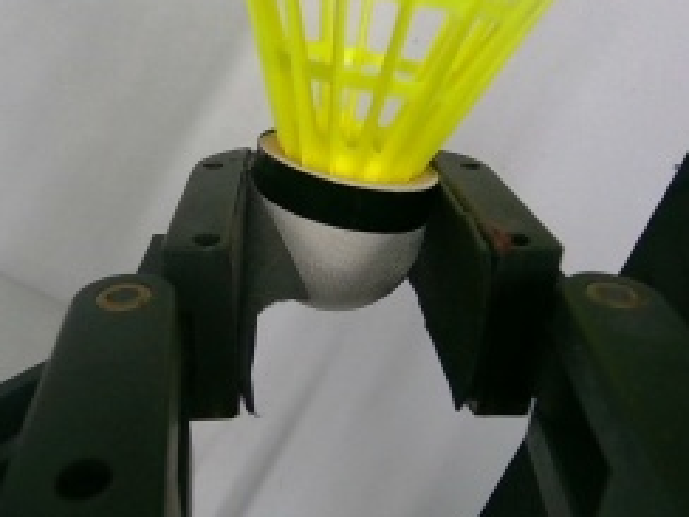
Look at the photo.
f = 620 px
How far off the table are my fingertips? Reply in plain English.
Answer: The fingertips are 76 millimetres off the table.
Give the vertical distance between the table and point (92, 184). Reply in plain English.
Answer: Measured up from the table, point (92, 184) is at 0 millimetres.
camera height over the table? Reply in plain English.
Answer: The camera is 182 millimetres above the table.
